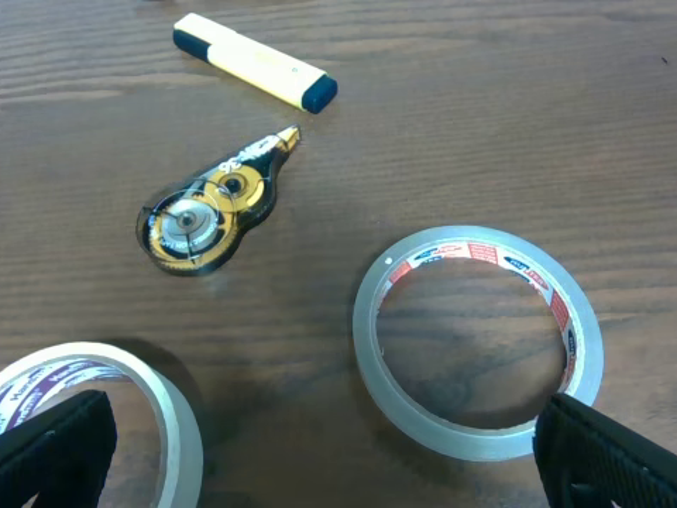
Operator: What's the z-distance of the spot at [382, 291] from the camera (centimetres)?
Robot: Its depth is about 19.6 cm.
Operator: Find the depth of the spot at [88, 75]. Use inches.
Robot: Close to 11.3 in.
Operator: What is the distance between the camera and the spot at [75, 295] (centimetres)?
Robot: 20.8 cm.
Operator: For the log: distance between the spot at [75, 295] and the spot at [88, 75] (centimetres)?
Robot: I get 16.1 cm.
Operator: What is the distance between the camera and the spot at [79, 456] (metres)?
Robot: Maybe 0.082 m.
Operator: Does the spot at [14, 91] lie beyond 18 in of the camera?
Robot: No.
